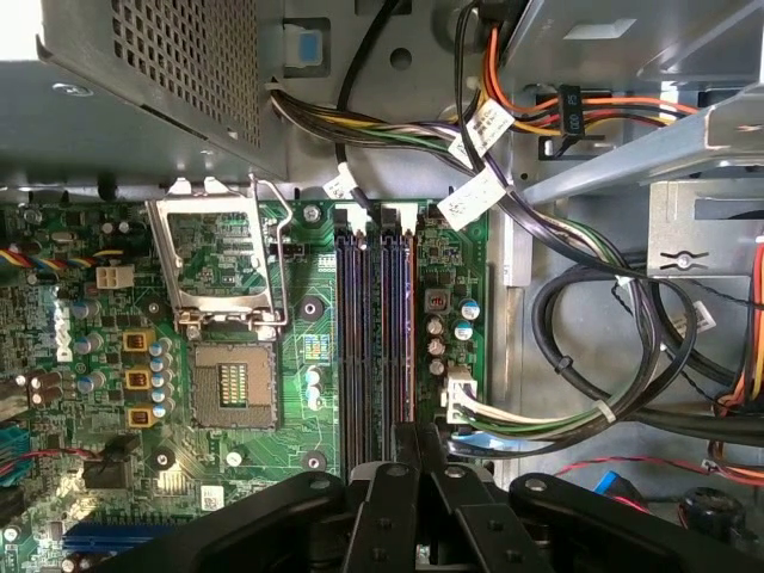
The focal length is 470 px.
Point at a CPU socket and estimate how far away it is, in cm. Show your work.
Pixel: (233, 382)
Opposite edges: (193, 386), (276, 386)
Apparent span = 276 − 193 = 83 px
Real span ≈ 4.0 cm
Distance from the camera = focal length × real span / apparent span = 470 × 4.0 / 83 = 22.7 cm
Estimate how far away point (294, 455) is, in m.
0.23
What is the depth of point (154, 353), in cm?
21.7
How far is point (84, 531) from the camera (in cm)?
23.1
